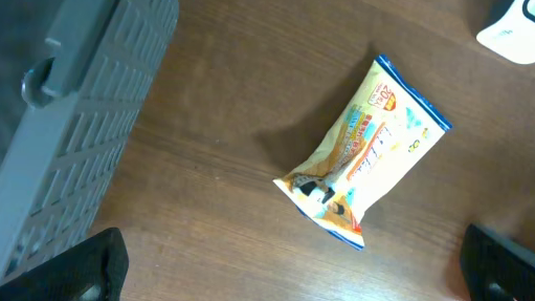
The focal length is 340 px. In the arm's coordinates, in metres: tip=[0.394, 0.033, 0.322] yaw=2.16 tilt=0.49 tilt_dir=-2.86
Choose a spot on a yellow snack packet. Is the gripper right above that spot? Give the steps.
Yellow snack packet: at (389, 127)
Going straight down, the gripper lands at: (253, 154)
Error right in the image ~ 0.163 m
Error up in the image ~ 0.034 m
Image right, in the arm's axes = (cos(yaw), sin(yaw)) = (cos(2.16), sin(2.16)) = (-0.556, 0.831)
Image up, in the arm's axes = (-sin(yaw), cos(yaw)) = (-0.831, -0.556)
Move = error right * image right + error up * image up = 0.163 * (-0.556, 0.831) + 0.034 * (-0.831, -0.556) = (-0.119, 0.117) m
New position = tip + move = (0.394, 0.033) + (-0.119, 0.117) = (0.275, 0.150) m
Length of the move = sqrt((-0.119)**2 + 0.117**2) = 0.167 m
Lined up (within 0.02 m)? 0.167 >= 0.02, so no
